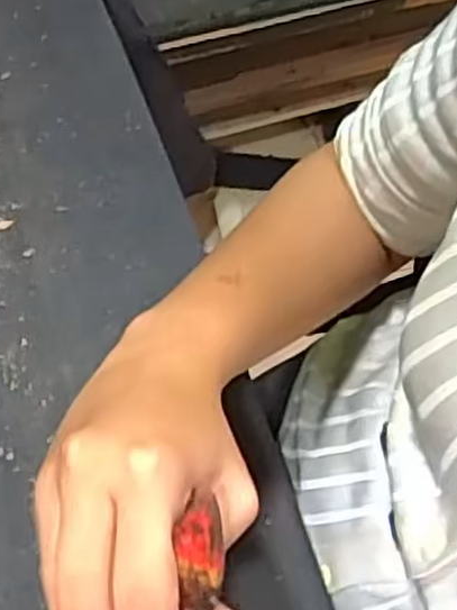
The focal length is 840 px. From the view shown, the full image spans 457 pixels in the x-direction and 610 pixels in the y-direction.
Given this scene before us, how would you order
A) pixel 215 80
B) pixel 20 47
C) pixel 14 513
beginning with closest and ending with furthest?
pixel 14 513 → pixel 20 47 → pixel 215 80

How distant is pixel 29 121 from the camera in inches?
21.71

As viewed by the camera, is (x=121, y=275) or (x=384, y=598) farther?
(x=121, y=275)

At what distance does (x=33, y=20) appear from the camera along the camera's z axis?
0.588m

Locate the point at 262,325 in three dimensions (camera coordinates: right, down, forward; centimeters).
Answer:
(1.5, 0.9, 36.9)

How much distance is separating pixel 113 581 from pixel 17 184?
33.7cm

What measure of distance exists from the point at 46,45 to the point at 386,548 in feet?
1.314

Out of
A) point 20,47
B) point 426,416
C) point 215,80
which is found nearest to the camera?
point 426,416

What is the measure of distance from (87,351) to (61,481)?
8.55 inches

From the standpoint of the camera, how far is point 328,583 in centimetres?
45.7

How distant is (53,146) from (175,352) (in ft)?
0.871

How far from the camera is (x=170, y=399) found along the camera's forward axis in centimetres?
29.8

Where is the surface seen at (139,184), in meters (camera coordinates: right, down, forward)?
(-0.057, -0.077, 0.529)

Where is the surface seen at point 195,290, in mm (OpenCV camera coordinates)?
(-14, -7, 362)

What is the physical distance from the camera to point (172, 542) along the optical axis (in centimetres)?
26.0

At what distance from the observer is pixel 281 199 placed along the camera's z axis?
16.97 inches

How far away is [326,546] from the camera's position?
458 millimetres

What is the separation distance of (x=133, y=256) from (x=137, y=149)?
7.7 cm

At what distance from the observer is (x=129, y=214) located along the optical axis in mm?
522

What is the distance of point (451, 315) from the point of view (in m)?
0.319

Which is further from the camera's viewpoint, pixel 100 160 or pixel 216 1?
pixel 216 1

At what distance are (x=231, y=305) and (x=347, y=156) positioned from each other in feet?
0.403

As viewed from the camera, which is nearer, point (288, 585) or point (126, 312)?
point (288, 585)
